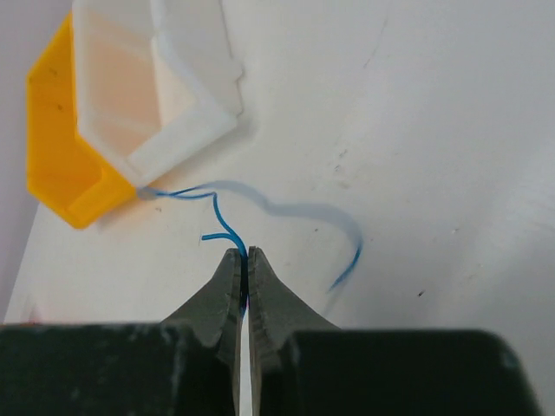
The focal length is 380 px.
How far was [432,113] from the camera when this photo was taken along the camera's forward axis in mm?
202

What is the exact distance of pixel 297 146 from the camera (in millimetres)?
254

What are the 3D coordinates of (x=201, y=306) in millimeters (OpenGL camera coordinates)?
(-18, -23, -87)

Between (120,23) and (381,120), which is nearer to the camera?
(381,120)

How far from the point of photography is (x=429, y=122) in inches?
7.98

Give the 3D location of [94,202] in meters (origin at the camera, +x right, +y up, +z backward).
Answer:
(-0.177, 0.005, -0.349)

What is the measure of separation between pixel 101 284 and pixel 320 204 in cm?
28.5

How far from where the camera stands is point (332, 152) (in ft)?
0.777

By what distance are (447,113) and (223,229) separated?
0.171 meters

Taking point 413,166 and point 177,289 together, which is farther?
point 177,289

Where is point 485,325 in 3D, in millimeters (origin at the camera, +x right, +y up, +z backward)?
(94, -53, -176)

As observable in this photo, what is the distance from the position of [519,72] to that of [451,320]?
0.120 metres

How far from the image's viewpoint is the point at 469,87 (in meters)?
0.193

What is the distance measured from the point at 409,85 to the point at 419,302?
4.60 inches

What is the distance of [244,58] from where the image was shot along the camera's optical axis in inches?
11.72

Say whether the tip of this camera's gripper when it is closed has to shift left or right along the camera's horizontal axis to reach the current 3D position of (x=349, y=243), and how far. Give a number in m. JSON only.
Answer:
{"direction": "right", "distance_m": 0.054}

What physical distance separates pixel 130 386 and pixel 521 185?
0.190 metres

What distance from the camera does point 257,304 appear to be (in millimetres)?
90

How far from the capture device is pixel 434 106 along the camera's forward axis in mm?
202

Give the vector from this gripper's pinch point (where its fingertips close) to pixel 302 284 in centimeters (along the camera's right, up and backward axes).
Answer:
(2.8, -2.9, -9.0)

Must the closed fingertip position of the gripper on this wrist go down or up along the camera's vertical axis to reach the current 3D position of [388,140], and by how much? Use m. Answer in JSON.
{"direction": "up", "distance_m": 0.057}

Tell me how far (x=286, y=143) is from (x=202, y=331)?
202mm

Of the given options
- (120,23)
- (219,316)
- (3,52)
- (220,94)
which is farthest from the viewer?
(3,52)

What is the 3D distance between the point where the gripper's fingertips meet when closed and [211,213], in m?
0.158

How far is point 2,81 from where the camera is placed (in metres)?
0.462

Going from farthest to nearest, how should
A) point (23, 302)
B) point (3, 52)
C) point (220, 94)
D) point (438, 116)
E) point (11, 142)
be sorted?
point (23, 302)
point (11, 142)
point (3, 52)
point (220, 94)
point (438, 116)

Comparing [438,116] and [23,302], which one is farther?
[23,302]
